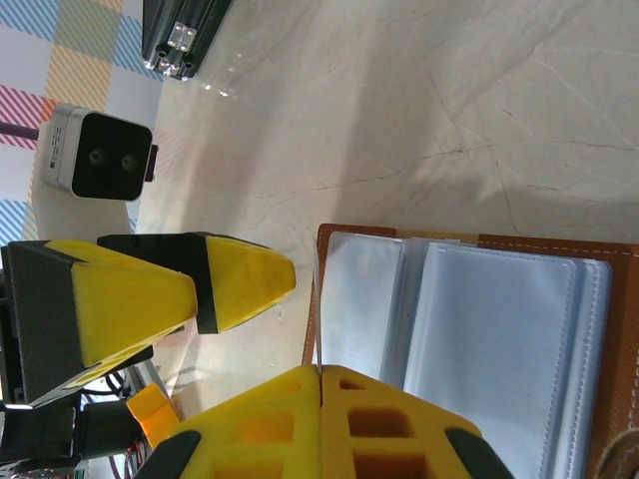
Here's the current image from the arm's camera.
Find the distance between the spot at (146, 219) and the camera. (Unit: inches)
24.5
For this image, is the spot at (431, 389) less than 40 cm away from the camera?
Yes.
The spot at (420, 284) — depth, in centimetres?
16.5
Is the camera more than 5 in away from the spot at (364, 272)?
Yes.
